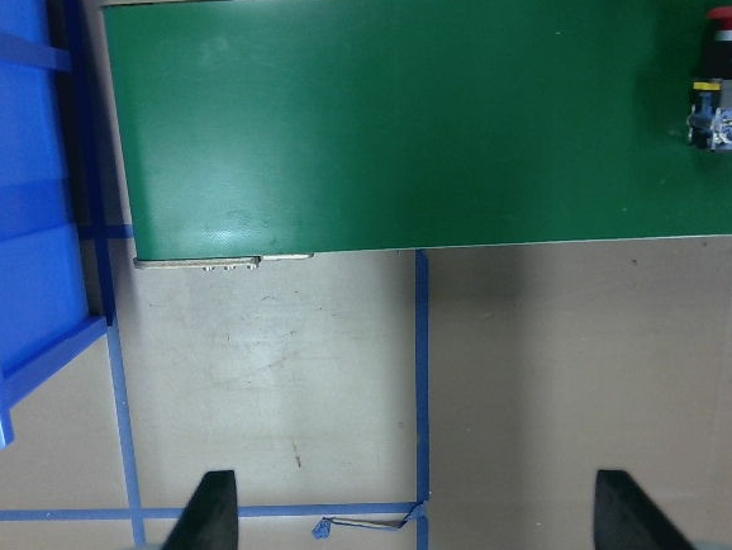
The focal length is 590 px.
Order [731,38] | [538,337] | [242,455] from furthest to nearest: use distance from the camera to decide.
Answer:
1. [242,455]
2. [538,337]
3. [731,38]

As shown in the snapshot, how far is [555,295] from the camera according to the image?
1.488 feet

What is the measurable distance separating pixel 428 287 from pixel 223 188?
6.75 inches

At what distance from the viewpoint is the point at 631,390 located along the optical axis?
1.548 feet

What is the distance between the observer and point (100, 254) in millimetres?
454

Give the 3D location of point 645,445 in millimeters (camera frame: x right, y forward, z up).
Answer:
(231, 483, -141)

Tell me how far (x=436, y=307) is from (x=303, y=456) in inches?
6.58

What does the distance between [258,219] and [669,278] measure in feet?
1.022

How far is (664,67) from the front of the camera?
354 millimetres

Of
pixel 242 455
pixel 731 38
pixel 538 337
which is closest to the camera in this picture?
pixel 731 38

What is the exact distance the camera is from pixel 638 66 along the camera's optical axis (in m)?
0.355

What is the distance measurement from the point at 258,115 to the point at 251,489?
30.9cm

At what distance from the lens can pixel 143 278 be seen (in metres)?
0.458

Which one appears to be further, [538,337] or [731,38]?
[538,337]

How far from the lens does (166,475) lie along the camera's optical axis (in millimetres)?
498

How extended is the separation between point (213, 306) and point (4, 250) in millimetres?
148

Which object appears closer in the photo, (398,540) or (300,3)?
(300,3)

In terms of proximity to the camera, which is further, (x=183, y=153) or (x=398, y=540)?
(x=398, y=540)

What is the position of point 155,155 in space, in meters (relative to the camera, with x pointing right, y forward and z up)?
(-0.131, 0.371, 0.074)

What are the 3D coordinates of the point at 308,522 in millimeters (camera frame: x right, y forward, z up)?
(-49, 505, -210)

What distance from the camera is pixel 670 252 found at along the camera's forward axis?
0.443 metres

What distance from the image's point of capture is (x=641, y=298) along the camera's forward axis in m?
0.453

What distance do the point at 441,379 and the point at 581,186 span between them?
18.9 cm
